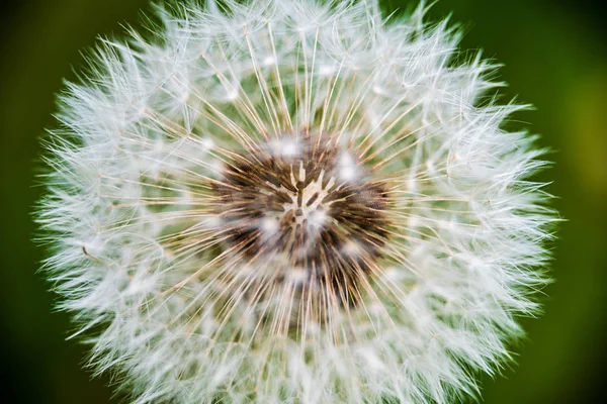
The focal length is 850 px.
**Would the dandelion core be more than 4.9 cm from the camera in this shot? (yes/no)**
Yes

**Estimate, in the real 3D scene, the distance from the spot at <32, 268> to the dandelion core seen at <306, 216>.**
Approximately 2.9 cm

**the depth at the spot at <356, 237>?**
Approximately 6.7 cm

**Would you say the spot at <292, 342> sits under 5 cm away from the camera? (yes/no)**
No

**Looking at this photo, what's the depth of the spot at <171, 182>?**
Approximately 6.5 cm

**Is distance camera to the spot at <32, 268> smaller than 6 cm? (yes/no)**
No

